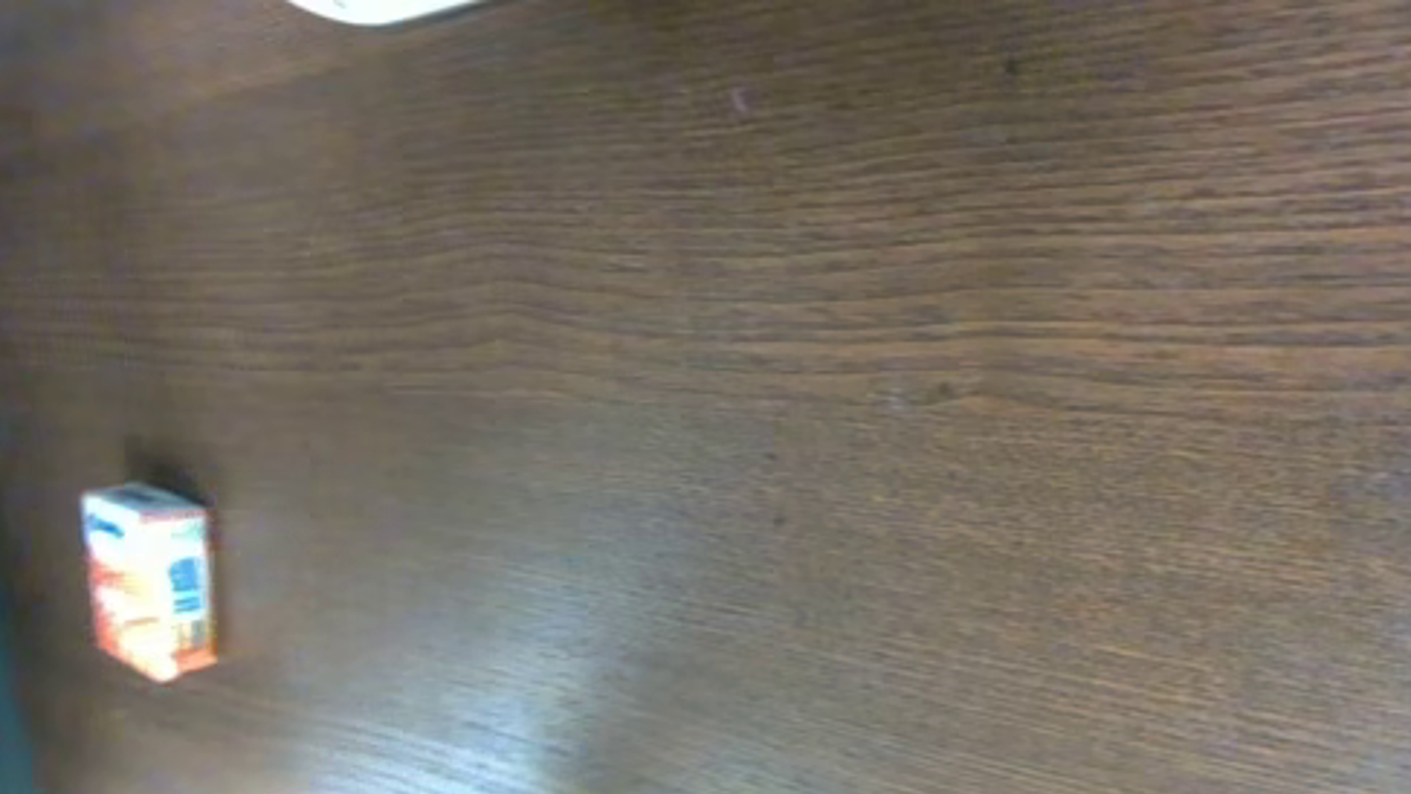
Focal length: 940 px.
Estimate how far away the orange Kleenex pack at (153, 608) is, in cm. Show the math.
True size ≈ 8.5 cm
Opposite edges: (142, 486), (160, 680)
Apparent size = sqrt((160 - 142)^2 + (680 - 486)^2) = 195 px
Depth = focal length * true size / apparent size = 940 * 8.5 / 195 = 41.0 cm
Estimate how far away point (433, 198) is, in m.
0.296
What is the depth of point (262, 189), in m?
0.345
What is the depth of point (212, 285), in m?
0.375
